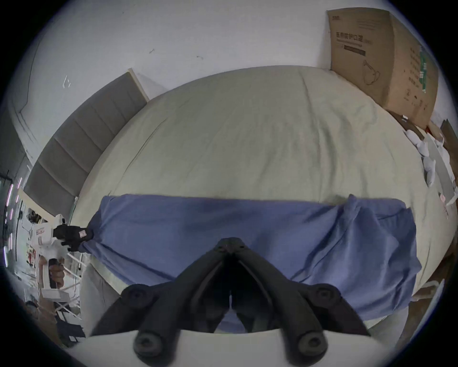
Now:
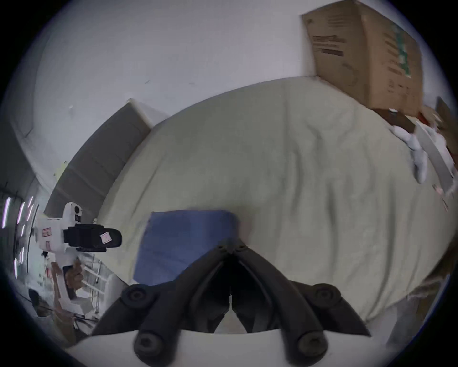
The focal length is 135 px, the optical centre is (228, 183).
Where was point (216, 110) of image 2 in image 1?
[224, 84]
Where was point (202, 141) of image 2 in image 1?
[207, 110]
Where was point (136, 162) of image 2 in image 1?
[127, 134]
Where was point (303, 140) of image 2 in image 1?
[329, 120]
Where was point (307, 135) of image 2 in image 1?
[332, 117]
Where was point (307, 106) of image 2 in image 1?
[326, 92]
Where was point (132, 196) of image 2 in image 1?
[118, 169]
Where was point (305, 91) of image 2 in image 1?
[321, 79]
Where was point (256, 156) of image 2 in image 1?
[278, 128]
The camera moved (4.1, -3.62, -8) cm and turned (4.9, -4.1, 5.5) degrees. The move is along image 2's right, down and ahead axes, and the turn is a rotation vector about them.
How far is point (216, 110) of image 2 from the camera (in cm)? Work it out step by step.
Same point in image 1: (224, 84)
Lens distortion: too large to triangulate
Depth ≈ 69.0 cm
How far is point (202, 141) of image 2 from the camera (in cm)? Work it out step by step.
Same point in image 1: (207, 110)
Lens distortion: too large to triangulate
Depth ≈ 51.1 cm
